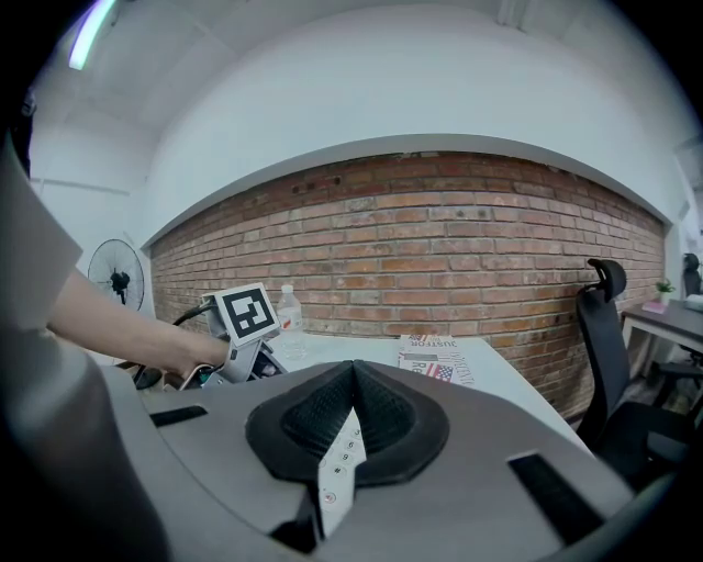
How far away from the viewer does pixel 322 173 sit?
0.621m

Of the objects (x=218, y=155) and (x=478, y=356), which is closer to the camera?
(x=478, y=356)

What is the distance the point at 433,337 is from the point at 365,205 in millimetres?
523

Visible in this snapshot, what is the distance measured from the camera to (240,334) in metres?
0.157

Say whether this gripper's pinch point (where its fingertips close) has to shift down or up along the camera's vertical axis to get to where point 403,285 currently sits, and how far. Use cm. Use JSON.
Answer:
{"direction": "up", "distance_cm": 3.1}

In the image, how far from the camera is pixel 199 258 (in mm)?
877

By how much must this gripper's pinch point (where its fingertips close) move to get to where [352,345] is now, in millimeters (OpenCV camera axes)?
(2, 181, 464)

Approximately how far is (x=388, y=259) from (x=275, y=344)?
0.530 m

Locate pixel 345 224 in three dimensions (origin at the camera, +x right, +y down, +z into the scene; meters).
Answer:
(-0.030, -0.211, 0.614)

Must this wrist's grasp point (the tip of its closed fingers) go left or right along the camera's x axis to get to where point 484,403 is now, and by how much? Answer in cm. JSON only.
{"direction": "right", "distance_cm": 6.4}

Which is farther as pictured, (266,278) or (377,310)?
(266,278)

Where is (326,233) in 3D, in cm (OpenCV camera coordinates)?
(-10.4, -18.4, 63.4)

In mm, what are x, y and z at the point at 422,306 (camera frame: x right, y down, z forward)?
(246, 96, 564)

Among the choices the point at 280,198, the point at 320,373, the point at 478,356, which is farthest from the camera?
the point at 280,198

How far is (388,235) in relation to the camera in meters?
0.578

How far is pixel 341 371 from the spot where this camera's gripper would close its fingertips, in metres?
0.012

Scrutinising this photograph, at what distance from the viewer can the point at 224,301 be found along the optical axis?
0.159 meters

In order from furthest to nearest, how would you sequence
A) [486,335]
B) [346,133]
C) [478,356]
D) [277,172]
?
1. [277,172]
2. [486,335]
3. [346,133]
4. [478,356]

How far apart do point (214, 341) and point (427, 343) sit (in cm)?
51.5

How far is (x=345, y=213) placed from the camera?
610 mm

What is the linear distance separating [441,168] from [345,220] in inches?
16.32

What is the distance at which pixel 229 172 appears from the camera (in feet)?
1.904

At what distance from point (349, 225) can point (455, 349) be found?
54.1 cm

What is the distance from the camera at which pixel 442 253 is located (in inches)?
21.07

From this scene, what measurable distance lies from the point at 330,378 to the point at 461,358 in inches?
16.54

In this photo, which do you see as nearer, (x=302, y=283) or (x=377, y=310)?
(x=377, y=310)

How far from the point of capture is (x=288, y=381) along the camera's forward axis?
78mm
